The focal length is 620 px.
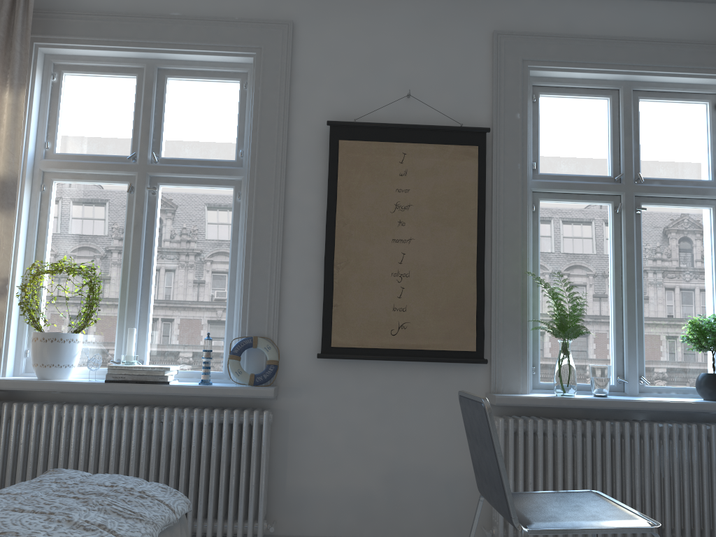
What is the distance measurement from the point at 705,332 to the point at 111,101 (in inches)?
122

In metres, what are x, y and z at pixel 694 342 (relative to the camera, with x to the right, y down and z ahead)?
(1.58, 0.30, 2.90)

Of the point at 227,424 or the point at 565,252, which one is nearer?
the point at 227,424

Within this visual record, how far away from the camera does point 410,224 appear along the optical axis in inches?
116

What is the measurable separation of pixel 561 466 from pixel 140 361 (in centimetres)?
199

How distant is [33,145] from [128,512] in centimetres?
237

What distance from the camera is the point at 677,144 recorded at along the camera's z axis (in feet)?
10.5

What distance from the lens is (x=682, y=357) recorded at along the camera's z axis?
3071mm

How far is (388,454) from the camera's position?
9.35ft

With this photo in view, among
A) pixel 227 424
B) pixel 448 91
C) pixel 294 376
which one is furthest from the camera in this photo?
pixel 448 91

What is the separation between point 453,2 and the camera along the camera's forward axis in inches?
123

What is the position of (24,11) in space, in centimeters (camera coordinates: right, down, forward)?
(-152, -122, 282)

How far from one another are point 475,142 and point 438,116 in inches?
9.1

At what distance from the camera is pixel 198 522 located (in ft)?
8.70

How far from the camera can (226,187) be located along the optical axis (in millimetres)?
3081

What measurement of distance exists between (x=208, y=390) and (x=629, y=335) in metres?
2.01

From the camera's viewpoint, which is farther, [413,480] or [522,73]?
[522,73]

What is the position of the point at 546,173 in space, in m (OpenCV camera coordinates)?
(0.96, -0.54, 3.16)

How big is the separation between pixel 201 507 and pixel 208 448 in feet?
0.81

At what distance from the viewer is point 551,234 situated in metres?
3.12

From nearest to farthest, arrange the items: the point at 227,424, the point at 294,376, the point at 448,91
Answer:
the point at 227,424, the point at 294,376, the point at 448,91

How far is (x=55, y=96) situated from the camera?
3.10 meters
